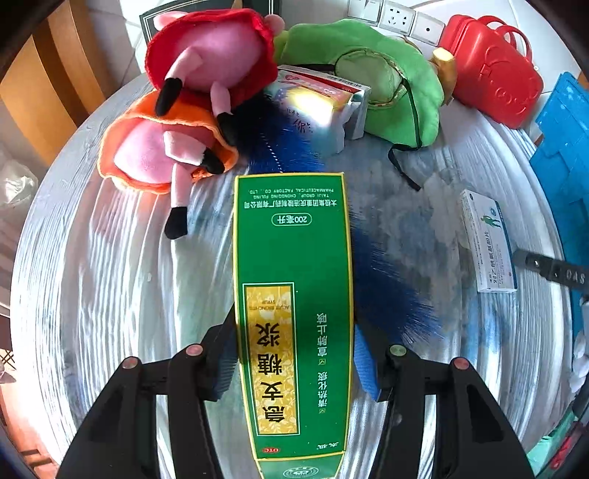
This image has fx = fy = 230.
What is the depth value of the point at (314, 272)? Round it. Tell me briefly.

It's 0.10 m away.

What's the depth to the point at (142, 168)? Round it. Tell me briefly.

Looks like 0.15 m.

Give me the range from the camera to the point at (338, 157). Round it. Tell me briefly.

0.23 m from the camera.

Could you estimate how far the point at (192, 372) is from the camera? Round it. Tell me briefly.

0.06 m or so.

How far does the point at (437, 101) sit from the point at (344, 392)? Round it. Tell me briefly.

My estimate is 0.33 m.

Judging from the image, how far is the point at (325, 164) from the point at (192, 372)? Round it. Tell me briefly.

Somewhere around 0.21 m.

hey which is further back, the point at (344, 392) or the point at (437, 101)
Tell me briefly.

Farther: the point at (437, 101)

Report the depth value at the point at (325, 164). Round it. Tell me briefly.

0.22 m, roughly.

